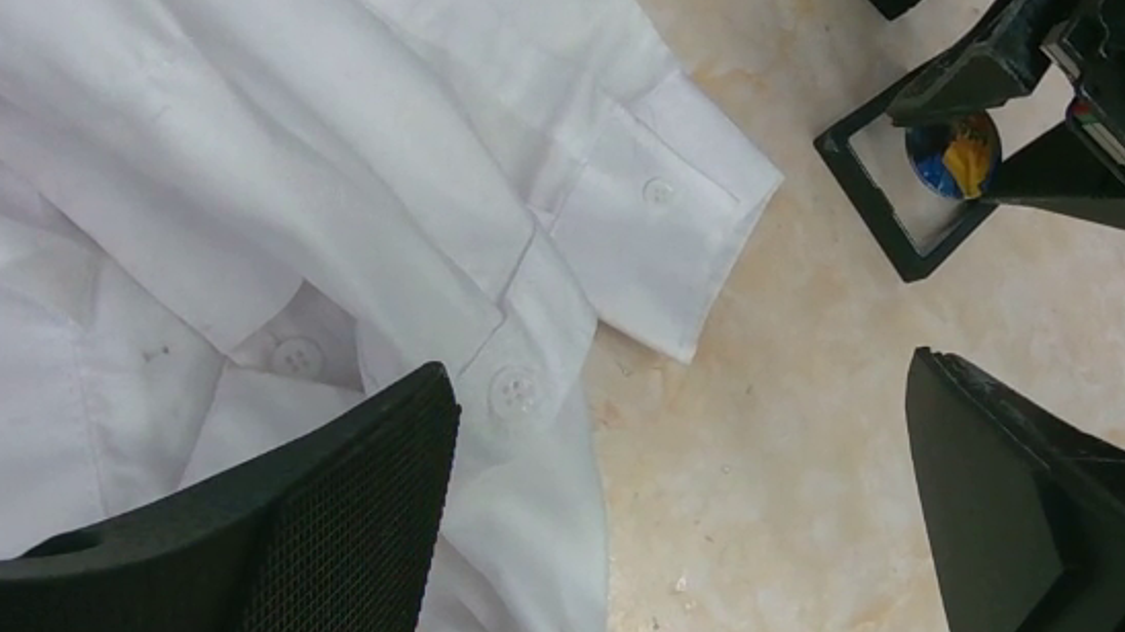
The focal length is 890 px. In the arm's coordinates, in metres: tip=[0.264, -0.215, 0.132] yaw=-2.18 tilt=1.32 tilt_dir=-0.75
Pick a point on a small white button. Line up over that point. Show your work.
Small white button: at (298, 360)
Spot straight below the gripper: (540, 451)
Error right in the picture ≈ -0.053 m
Error up in the picture ≈ 0.019 m
Picture right, in the arm's axes = (cos(yaw), sin(yaw)) = (cos(-2.18), sin(-2.18)) = (-0.572, -0.820)
Picture up, in the arm's axes = (-sin(yaw), cos(yaw)) = (0.820, -0.572)
Move = error right × picture right + error up × picture up = -0.053 × (-0.572, -0.820) + 0.019 × (0.820, -0.572) = (0.046, 0.033) m
New position = tip + move = (0.264, -0.215) + (0.046, 0.033) = (0.310, -0.182) m
Length of the move = √(0.046² + 0.033²) = 0.057 m
Lined up to begin with (within 0.02 m)? 0.057 ≥ 0.02, so no
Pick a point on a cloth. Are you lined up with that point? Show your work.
Cloth: at (269, 138)
Spot straight below the gripper: (540, 451)
Error right in the picture ≈ -0.069 m
Error up in the picture ≈ 0.040 m
Picture right, in the arm's axes = (cos(yaw), sin(yaw)) = (cos(-2.18), sin(-2.18)) = (-0.572, -0.820)
Picture up, in the arm's axes = (-sin(yaw), cos(yaw)) = (0.820, -0.572)
Move = error right × picture right + error up × picture up = -0.069 × (-0.572, -0.820) + 0.040 × (0.820, -0.572) = (0.072, 0.034) m
New position = tip + move = (0.264, -0.215) + (0.072, 0.034) = (0.336, -0.181) m
Length of the move = √(0.072² + 0.034²) = 0.080 m
Lined up (within 0.02 m)? 0.080 ≥ 0.02, so no
